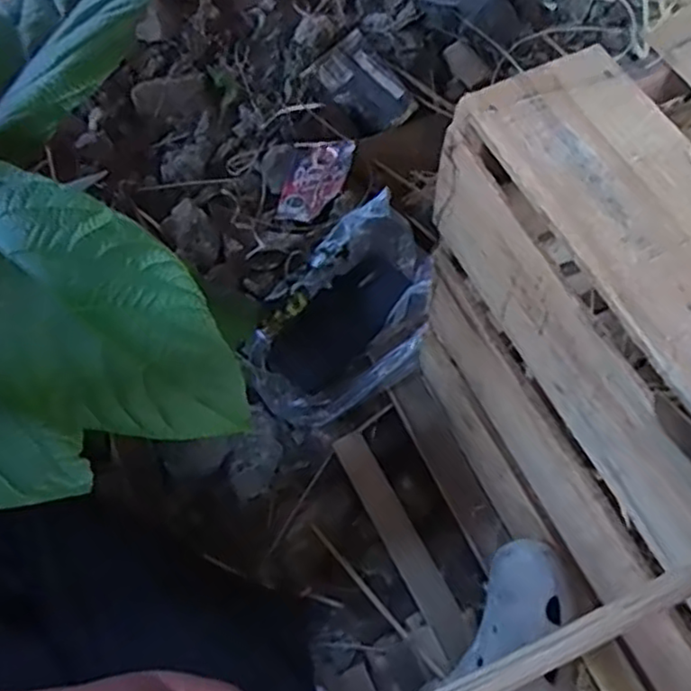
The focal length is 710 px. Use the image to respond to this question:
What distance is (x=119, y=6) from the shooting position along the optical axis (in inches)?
18.01

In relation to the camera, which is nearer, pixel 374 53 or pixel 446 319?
pixel 446 319

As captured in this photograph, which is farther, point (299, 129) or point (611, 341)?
point (299, 129)

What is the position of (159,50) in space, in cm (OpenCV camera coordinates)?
(-24.6, -39.1, 91.4)

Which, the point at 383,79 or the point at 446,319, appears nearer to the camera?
the point at 446,319

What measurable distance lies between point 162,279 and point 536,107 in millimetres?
228

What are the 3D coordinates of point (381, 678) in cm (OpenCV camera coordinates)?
(3.1, 28.1, 61.3)

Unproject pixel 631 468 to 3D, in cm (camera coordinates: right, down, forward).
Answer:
(15.0, 6.4, 37.6)

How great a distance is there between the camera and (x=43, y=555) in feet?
2.111

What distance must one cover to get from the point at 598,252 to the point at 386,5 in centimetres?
71.8

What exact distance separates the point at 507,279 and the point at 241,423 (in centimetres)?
18.4

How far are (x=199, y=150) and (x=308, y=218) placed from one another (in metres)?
0.177

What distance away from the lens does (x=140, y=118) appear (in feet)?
2.947

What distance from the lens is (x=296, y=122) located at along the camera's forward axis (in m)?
0.840

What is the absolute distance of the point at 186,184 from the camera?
835 mm

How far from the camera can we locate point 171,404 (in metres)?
0.415

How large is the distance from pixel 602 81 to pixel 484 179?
0.085 metres

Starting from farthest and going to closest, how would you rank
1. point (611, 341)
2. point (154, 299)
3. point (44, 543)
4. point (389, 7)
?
1. point (389, 7)
2. point (44, 543)
3. point (154, 299)
4. point (611, 341)

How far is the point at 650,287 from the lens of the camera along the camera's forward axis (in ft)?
1.108

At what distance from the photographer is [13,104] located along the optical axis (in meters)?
0.437

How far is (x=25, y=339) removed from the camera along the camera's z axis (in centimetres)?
37.9

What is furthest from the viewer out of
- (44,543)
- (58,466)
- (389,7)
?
(389,7)

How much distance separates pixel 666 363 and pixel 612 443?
74 mm
